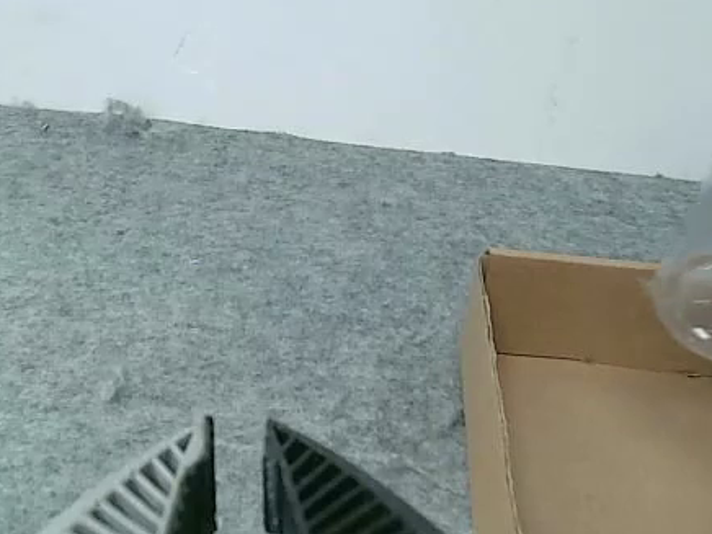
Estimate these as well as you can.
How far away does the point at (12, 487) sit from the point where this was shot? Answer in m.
Depth: 0.260 m.
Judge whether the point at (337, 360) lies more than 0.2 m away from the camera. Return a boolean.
true
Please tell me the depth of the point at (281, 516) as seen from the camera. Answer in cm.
That's 11.7 cm.
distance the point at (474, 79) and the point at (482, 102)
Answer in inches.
~0.7 in
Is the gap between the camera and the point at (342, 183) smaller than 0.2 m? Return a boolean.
false
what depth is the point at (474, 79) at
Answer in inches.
Looks like 19.2 in.
